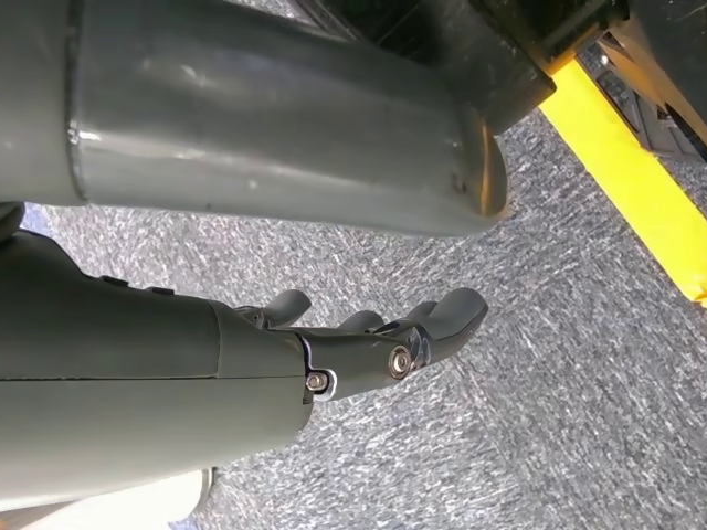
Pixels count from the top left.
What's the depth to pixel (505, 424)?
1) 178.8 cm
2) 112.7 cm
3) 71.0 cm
3
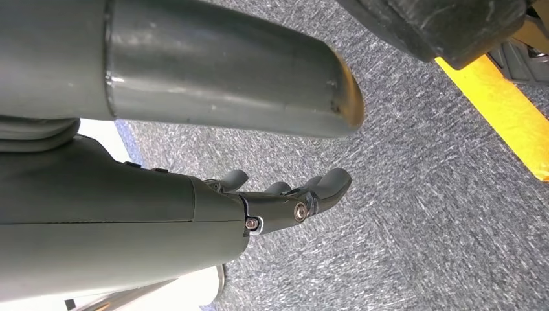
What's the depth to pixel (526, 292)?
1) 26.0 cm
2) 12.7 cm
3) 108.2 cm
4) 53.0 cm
4
